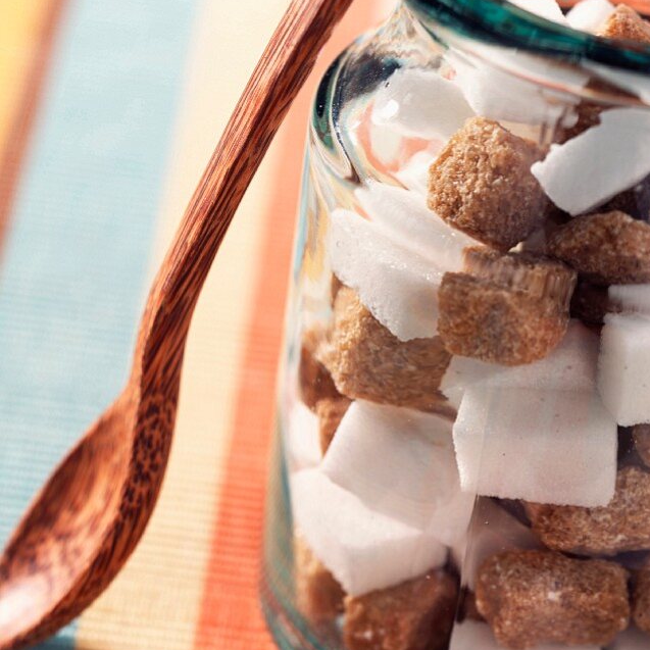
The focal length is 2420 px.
What is the depth value of the brown sugar cube at (551, 599)?
A: 266 millimeters B: 580 millimeters
A
What's the spatial distance between the brown sugar cube at (551, 599) and the point at (69, 364)?
A: 98 millimeters B: 179 millimeters C: 53 millimeters
A
Do you think the point at (69, 364) or the point at (591, 538) is closer to the camera?
A: the point at (69, 364) B: the point at (591, 538)
B
distance from the point at (591, 538) to the point at (642, 166)?
A: 70 millimeters B: 41 millimeters
B
I'd like the distance from the camera to the point at (514, 164).
A: 797 millimeters B: 446 millimeters C: 249 millimeters
C
How far away does the point at (642, 166) sit from the point where this was shot?
A: 248 millimeters B: 422 millimeters C: 716 millimeters D: 1214 millimeters
A
